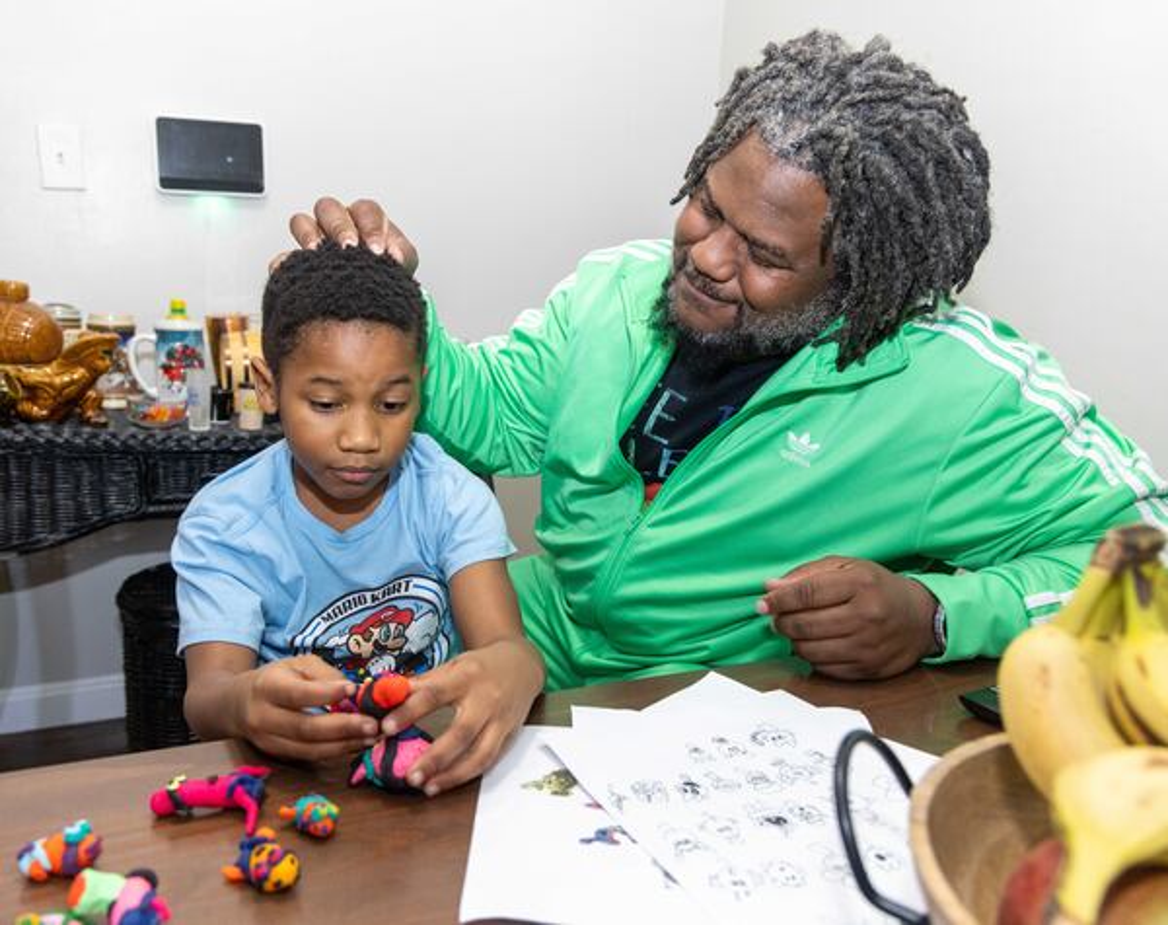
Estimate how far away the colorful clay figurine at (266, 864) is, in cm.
68.1
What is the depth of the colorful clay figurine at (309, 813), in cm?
74.7
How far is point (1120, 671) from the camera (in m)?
0.540
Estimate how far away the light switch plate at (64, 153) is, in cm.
214.5
